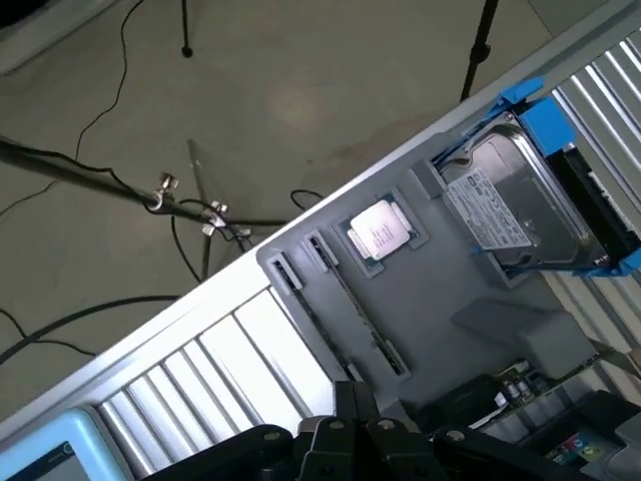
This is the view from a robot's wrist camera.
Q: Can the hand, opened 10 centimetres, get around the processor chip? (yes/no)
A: yes
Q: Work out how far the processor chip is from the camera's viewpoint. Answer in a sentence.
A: The processor chip sits about 33.8 centimetres away.
